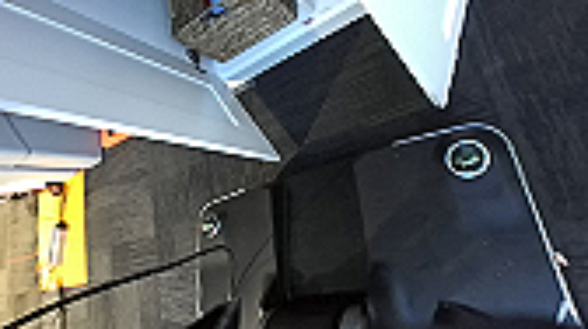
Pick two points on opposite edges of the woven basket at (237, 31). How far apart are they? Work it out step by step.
Actual size: about 29.6 cm
Opposite edges: (173, 31), (278, 31)
Size in the image = 278 - 173 = 105 px
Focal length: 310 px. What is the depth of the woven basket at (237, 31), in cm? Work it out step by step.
Depth = focal length * actual size / size in the image = 310 * 29.6 / 105 = 87.4 cm
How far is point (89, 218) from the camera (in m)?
1.573
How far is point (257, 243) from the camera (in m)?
0.642
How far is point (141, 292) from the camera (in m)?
1.275
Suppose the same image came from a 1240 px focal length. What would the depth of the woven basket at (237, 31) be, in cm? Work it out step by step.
Depth = focal length * actual size / size in the image = 1240 * 29.6 / 105 = 349.6 cm
